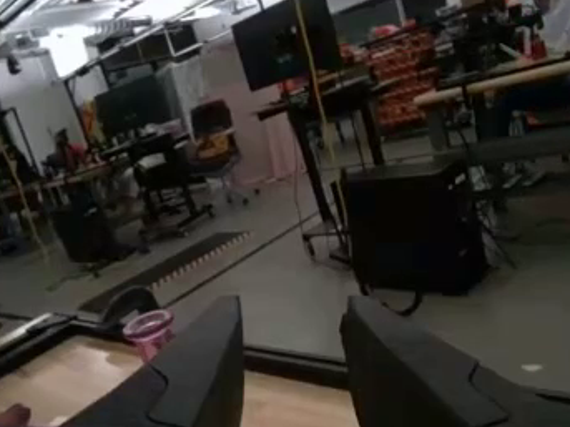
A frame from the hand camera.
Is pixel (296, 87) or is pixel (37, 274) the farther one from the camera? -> pixel (37, 274)
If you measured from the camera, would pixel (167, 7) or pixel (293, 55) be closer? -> pixel (293, 55)
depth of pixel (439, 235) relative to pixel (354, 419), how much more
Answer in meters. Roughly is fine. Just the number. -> 1.8
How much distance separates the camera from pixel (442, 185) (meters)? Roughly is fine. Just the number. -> 2.2
